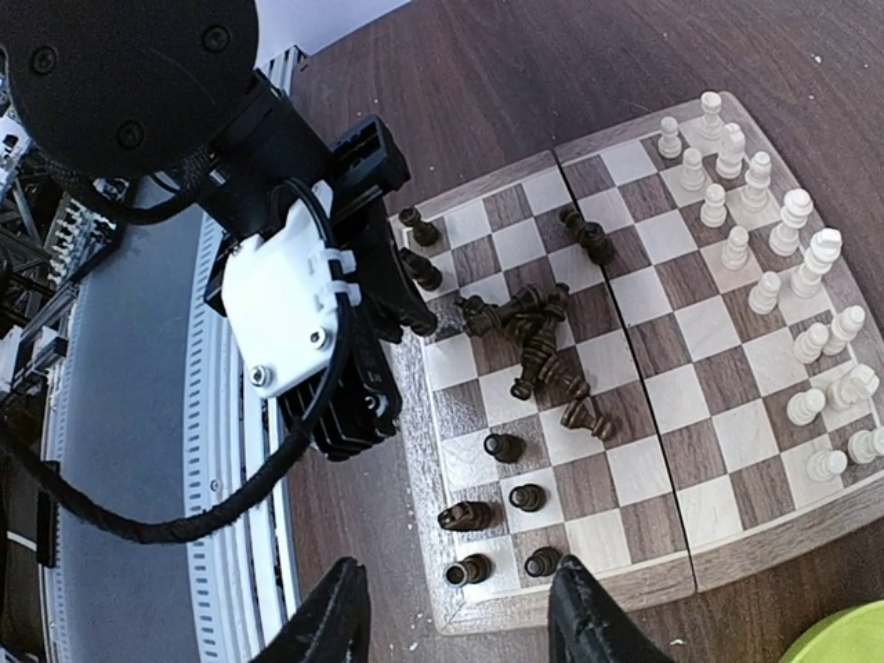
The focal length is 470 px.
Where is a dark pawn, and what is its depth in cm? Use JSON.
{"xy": [424, 234], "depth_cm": 31.4}
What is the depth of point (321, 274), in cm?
13.8
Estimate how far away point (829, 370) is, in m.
0.189
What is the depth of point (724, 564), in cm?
18.2
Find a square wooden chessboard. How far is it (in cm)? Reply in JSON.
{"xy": [698, 497], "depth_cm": 19.9}
